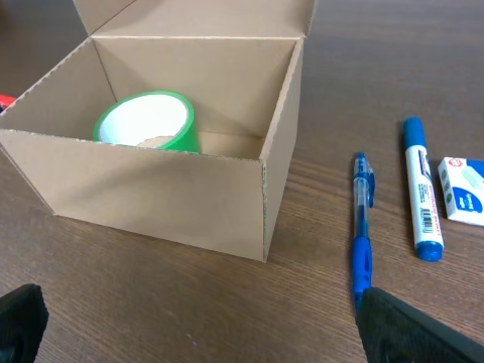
range to the box at pixel (471, 192) from gripper tips: 23.5 cm.
forward TCP travel left to the blue pen: 17.1 cm.
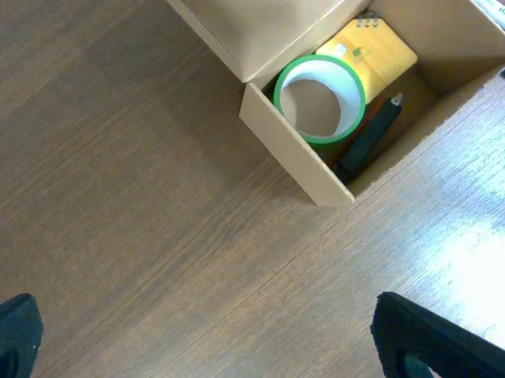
range to the box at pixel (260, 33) from gripper tips: 25.6 cm.
forward TCP travel left to the tape roll: 30.1 cm.
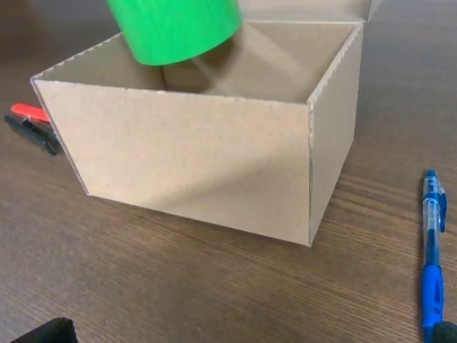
range to the blue pen from gripper tips: 21.8 cm.
